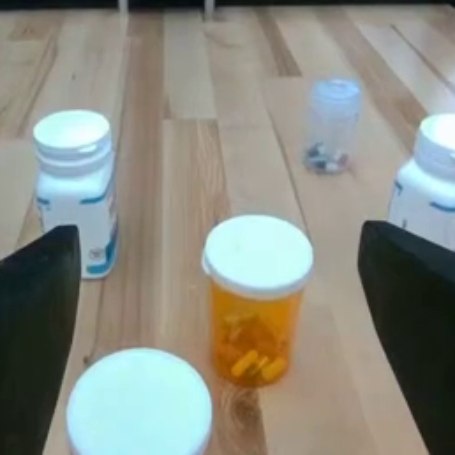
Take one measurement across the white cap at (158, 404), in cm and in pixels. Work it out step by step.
Physical size: about 4.4 cm
Opposite edges: (67, 404), (210, 404)
Size in the image = 210 - 67 = 143 px
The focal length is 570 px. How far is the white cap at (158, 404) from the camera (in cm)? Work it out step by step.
Depth = focal length * physical size / size in the image = 570 * 4.4 / 143 = 17.5 cm
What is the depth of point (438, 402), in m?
0.080
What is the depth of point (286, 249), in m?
0.233
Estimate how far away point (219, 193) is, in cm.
38.2
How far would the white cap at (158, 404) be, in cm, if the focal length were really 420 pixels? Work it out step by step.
Depth = focal length * physical size / size in the image = 420 * 4.4 / 143 = 12.9 cm
